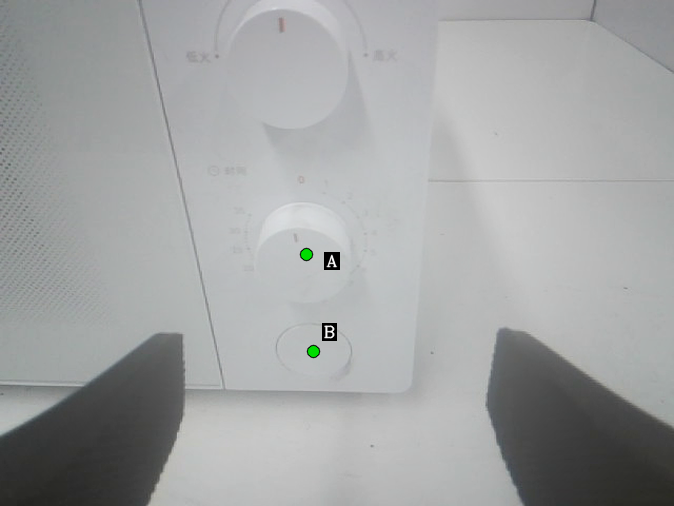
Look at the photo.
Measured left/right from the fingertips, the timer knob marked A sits 1 cm left.
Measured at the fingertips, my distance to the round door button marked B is 13 cm.
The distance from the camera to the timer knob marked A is 19 cm.
